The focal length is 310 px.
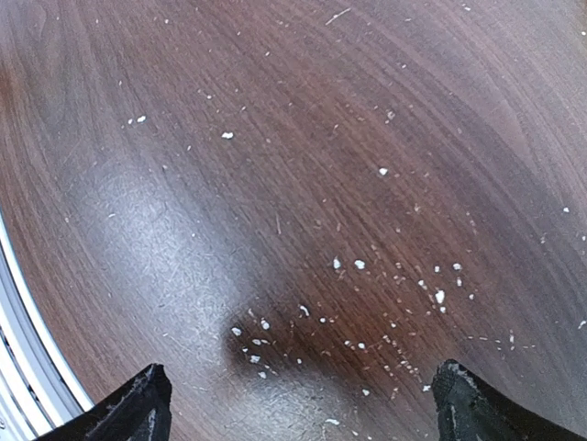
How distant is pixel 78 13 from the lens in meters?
0.157

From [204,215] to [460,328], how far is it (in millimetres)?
128

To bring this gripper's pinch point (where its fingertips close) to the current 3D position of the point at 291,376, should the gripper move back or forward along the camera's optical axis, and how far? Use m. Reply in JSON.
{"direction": "forward", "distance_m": 0.034}

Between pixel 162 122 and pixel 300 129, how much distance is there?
0.227 feet

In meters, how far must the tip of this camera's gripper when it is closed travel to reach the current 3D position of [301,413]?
0.047

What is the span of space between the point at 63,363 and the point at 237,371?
0.110m

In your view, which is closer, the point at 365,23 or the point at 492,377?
the point at 492,377

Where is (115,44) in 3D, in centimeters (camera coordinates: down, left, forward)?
(-10.8, 11.4, 15.0)

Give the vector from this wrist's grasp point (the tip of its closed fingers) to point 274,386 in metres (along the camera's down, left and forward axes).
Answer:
(0.020, 0.012, 0.033)

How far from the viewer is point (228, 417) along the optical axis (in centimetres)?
12.5

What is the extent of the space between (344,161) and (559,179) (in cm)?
12.2

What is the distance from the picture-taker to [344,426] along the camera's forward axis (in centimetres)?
12.2

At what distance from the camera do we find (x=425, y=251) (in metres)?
0.128

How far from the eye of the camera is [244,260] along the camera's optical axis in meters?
0.132

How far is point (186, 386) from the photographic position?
0.127 metres

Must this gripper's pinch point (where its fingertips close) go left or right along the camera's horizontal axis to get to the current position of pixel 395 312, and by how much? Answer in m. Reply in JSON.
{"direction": "right", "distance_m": 0.041}

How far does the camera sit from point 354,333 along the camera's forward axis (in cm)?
12.6

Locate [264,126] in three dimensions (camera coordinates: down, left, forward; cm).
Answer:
(-4.2, 1.5, 13.8)

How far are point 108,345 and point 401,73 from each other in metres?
0.203

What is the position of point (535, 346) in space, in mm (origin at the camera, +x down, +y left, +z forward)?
(66, -123, 119)

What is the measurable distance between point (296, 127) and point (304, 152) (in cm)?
1.3

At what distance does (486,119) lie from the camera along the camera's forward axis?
0.132 meters

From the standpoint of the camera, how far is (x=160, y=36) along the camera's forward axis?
14.7cm
